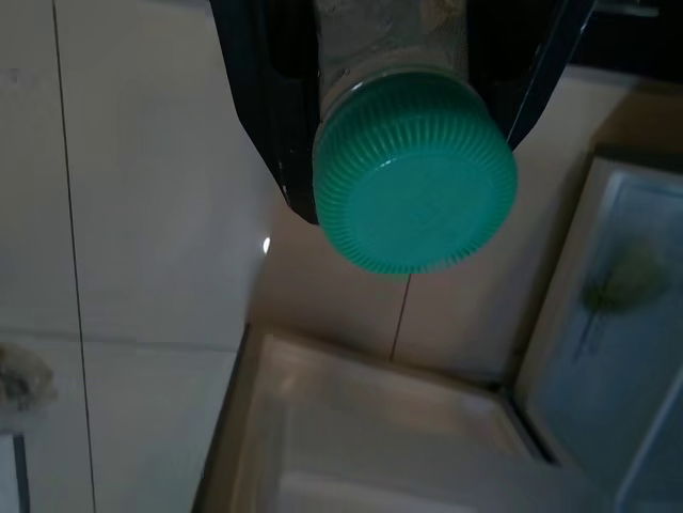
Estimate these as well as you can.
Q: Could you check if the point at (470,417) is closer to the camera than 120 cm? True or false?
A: true
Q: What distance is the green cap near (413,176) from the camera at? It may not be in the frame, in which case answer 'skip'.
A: 6.4 cm
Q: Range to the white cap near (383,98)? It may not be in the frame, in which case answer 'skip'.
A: skip
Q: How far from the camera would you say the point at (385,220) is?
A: 6.9 cm
